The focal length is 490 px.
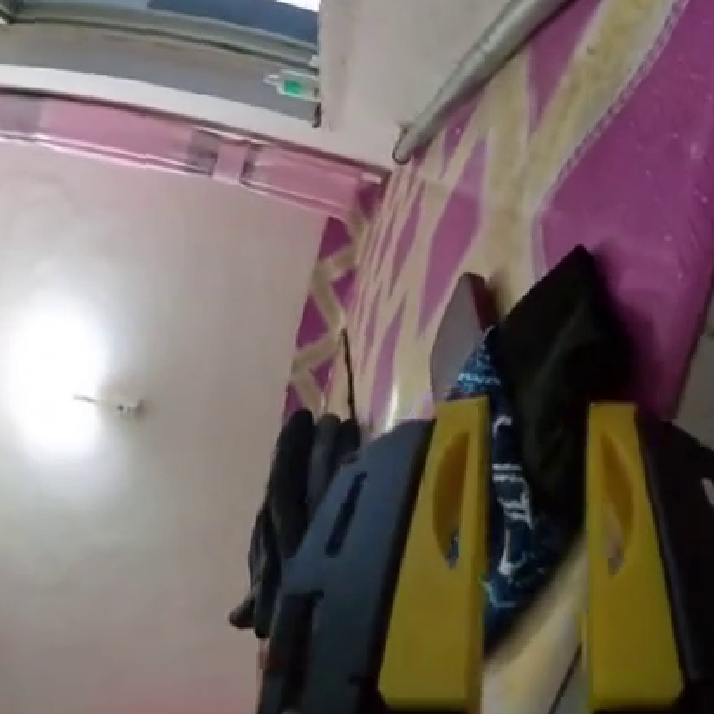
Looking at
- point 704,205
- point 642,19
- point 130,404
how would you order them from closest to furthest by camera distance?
point 704,205
point 642,19
point 130,404

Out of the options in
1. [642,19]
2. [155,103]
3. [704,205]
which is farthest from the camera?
[155,103]

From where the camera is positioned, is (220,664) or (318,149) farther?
(220,664)

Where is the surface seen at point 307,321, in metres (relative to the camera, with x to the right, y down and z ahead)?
(-0.232, -0.164, 2.332)

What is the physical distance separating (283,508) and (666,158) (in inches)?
27.13

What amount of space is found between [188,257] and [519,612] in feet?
7.62

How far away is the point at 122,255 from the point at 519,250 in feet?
7.70

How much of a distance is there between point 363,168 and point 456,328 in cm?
169.9

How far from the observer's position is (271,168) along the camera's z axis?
6.236 ft

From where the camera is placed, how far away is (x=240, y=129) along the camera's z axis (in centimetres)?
186.1

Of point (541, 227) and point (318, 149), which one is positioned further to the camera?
point (318, 149)

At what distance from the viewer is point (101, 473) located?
2.45 m

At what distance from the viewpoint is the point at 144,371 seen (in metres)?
2.37

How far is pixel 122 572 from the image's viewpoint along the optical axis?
8.397 ft

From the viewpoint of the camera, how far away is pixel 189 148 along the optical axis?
1.89 meters

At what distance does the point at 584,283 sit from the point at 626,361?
0.04m

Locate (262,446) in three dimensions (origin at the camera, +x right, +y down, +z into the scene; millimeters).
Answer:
(-474, 420, 2432)

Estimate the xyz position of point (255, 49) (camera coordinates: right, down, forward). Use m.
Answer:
(-0.365, -0.903, 1.364)

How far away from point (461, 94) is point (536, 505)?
25.98 inches

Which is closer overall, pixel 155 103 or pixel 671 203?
pixel 671 203

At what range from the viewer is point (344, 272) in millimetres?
2294

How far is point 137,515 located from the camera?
2497 mm

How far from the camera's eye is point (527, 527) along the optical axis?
16.8 cm
